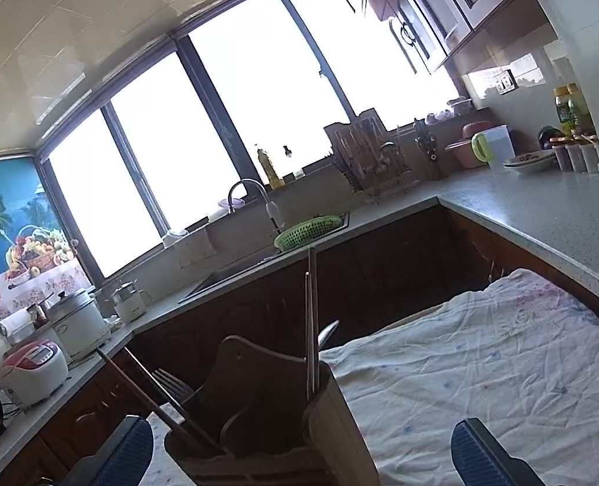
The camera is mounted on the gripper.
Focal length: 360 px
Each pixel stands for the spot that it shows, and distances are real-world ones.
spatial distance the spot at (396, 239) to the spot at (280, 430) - 1078 mm
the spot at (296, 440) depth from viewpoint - 254 mm
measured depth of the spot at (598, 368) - 256 mm
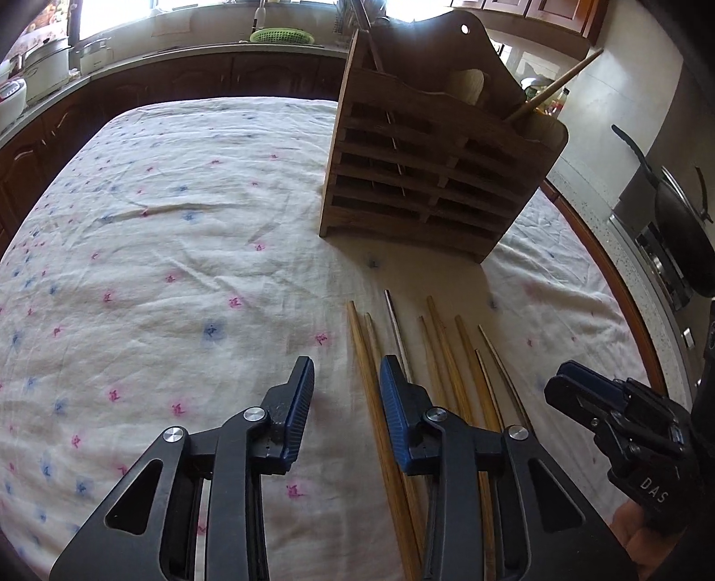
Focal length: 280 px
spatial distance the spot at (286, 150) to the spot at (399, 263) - 172 mm
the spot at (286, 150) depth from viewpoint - 253 mm
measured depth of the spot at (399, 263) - 190 mm
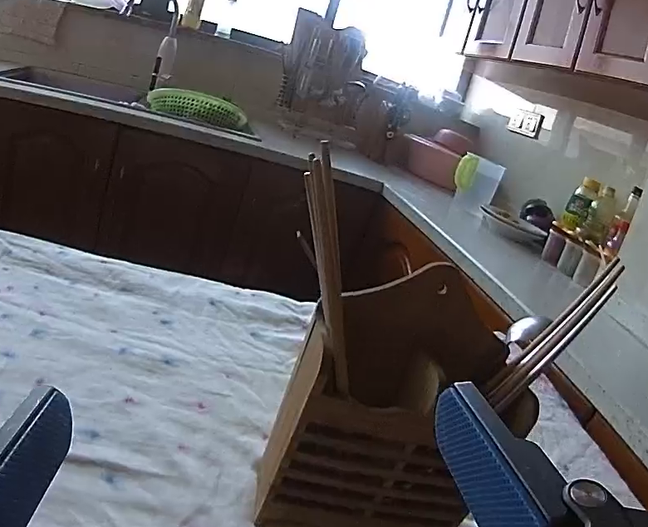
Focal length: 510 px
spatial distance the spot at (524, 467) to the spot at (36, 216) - 1380 mm
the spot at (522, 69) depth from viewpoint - 1482 mm
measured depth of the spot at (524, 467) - 84 mm
